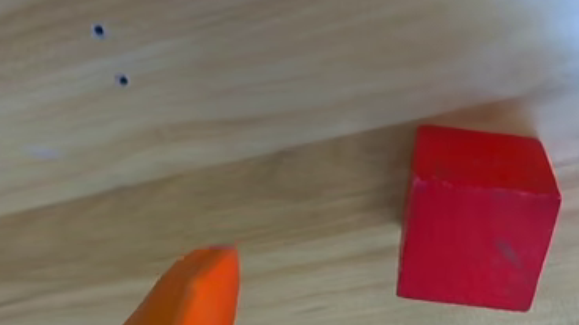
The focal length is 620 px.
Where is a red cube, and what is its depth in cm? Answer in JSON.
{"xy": [482, 197], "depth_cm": 16.6}
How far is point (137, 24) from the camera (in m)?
0.188
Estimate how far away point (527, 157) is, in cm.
18.5
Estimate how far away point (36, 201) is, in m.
0.223
